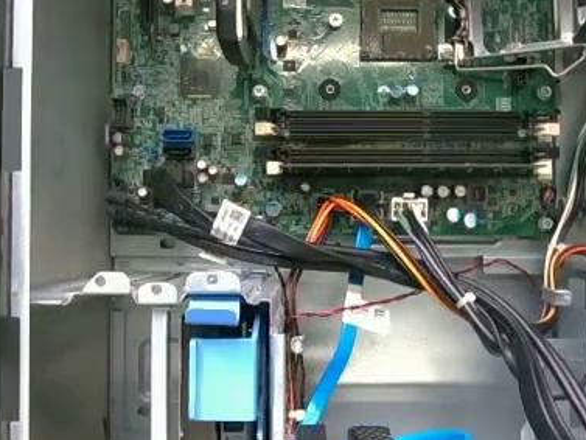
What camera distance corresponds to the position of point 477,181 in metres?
0.334

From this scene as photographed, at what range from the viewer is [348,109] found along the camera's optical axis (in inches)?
13.33

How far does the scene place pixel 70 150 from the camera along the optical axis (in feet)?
0.915

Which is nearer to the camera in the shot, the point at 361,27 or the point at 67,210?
the point at 67,210

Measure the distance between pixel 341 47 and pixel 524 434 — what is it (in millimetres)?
219

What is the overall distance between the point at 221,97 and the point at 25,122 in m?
0.162

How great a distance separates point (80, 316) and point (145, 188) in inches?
2.89

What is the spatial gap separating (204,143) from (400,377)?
0.172 m

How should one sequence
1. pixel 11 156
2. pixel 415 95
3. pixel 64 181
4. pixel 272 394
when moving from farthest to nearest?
pixel 415 95 > pixel 64 181 > pixel 272 394 > pixel 11 156

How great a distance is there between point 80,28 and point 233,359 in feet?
0.603

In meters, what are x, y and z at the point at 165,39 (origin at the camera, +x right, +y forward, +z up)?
(-0.070, 0.340, 0.100)

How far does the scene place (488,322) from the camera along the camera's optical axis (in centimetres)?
27.8

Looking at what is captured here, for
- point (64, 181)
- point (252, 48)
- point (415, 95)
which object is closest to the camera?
point (64, 181)

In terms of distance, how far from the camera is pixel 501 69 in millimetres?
325

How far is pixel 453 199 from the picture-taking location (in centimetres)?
33.4

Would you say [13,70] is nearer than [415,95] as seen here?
Yes

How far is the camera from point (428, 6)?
1.105ft

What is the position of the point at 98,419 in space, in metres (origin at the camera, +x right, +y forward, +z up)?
(-0.102, 0.326, -0.105)

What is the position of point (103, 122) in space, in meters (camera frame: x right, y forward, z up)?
(-0.100, 0.327, 0.052)

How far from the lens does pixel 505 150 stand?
328 millimetres

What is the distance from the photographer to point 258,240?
0.271m

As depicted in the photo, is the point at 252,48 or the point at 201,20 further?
the point at 201,20

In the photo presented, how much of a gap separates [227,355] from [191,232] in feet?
0.310
